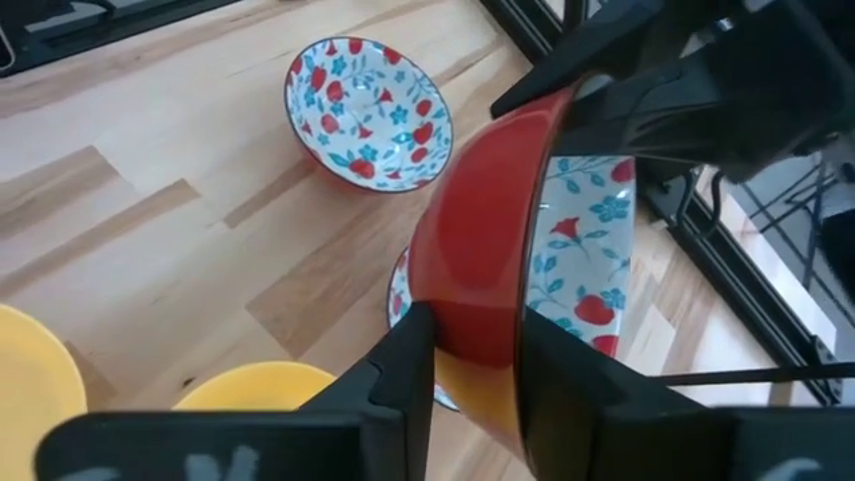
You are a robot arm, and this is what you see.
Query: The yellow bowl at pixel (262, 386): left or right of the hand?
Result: Left, as far as I can tell.
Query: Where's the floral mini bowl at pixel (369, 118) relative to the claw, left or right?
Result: It's left for the floral mini bowl at pixel (369, 118).
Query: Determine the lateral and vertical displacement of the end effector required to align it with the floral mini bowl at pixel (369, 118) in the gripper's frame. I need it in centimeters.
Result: In the tool frame, pointing the fingers straight at the floral mini bowl at pixel (369, 118) calls for a shift of 5.6 cm to the left and 2.8 cm up.
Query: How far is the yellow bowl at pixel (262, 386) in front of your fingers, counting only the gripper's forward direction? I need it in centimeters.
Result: 9.1 cm along the approach axis.
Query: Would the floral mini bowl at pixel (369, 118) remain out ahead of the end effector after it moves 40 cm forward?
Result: no
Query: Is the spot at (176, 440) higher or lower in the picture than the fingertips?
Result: The spot at (176, 440) is lower in the picture.
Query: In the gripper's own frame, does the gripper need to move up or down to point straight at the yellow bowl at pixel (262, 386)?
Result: To aim directly at the yellow bowl at pixel (262, 386), the end effector must shift, in its own frame, down.
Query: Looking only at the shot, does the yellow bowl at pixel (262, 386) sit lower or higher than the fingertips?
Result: In the shot, the yellow bowl at pixel (262, 386) appears lower than the fingertips.
